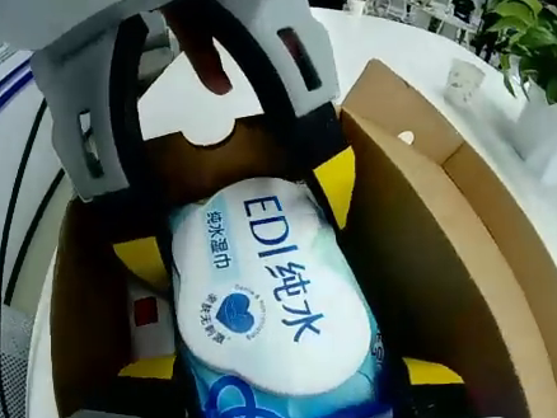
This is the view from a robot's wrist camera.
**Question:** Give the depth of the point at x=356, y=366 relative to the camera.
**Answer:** 8.2 cm.

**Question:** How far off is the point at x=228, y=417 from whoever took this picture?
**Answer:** 7.6 cm.

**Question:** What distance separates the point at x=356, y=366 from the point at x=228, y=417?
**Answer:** 5.2 cm.

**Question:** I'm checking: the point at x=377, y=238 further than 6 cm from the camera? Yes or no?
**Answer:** Yes.

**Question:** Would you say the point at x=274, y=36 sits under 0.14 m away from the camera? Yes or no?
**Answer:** Yes.

